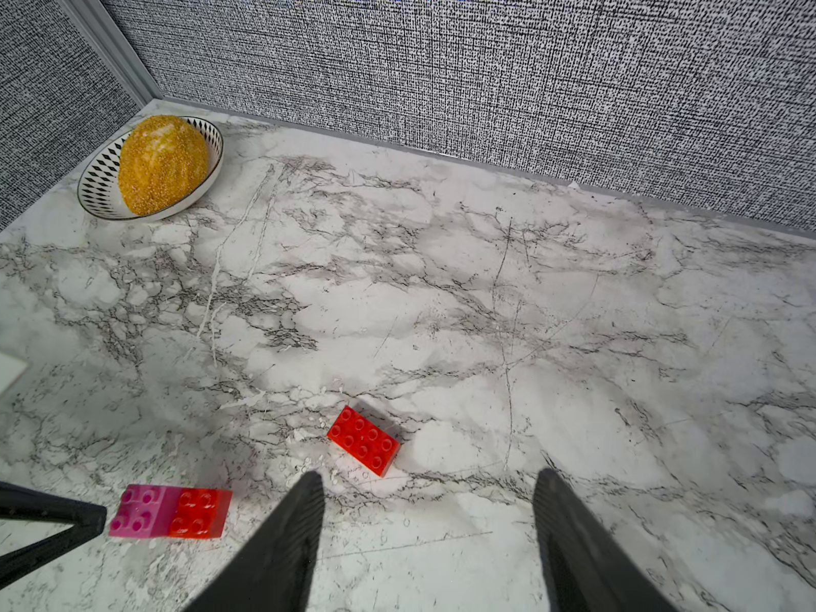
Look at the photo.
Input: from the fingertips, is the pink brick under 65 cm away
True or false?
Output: True.
